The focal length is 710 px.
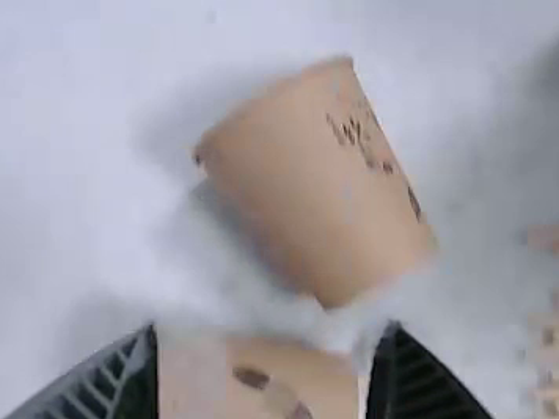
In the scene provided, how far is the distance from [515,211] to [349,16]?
0.377 feet

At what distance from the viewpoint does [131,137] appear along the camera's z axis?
339mm

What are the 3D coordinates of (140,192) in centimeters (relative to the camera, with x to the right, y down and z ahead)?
(-6.6, -0.8, 33.4)

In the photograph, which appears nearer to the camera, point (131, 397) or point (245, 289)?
point (131, 397)

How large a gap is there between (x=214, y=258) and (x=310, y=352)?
6.8 centimetres

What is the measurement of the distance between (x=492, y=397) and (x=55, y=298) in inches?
7.81

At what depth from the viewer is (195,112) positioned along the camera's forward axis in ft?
1.108

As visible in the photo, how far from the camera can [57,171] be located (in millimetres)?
341

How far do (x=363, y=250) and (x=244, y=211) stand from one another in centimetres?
5.0

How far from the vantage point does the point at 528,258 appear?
309mm

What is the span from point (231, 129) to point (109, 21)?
13.2cm

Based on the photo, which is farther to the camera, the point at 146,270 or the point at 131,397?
the point at 146,270

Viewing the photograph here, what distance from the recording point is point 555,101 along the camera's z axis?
319 millimetres

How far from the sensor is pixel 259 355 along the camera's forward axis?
10.82 inches

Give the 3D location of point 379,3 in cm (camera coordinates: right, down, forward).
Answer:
(4.5, -9.5, 33.7)

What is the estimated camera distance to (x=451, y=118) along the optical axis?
323 millimetres

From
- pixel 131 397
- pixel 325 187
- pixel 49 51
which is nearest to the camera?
pixel 131 397

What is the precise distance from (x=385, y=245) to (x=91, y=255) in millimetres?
144

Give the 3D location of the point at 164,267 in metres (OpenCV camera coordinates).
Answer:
(-0.054, 0.027, 0.326)

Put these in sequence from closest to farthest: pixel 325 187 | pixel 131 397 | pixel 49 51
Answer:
pixel 131 397, pixel 325 187, pixel 49 51

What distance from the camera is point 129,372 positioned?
11.4 centimetres

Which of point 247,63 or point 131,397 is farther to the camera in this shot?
point 247,63

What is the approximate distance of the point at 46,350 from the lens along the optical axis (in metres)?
0.326
